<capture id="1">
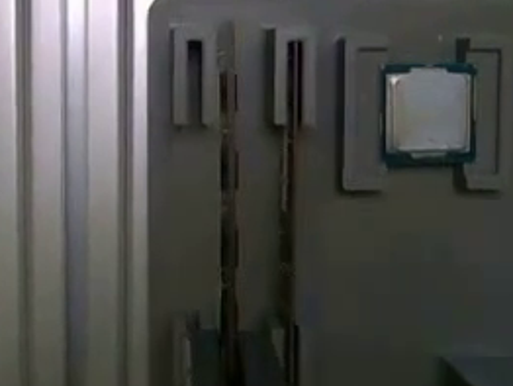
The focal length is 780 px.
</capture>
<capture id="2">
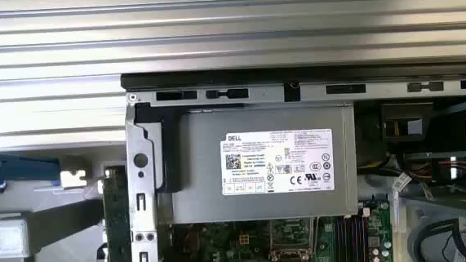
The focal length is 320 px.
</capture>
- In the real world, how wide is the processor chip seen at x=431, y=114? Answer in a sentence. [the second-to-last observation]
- Measured across, the processor chip seen at x=431, y=114 comes to 34 millimetres.
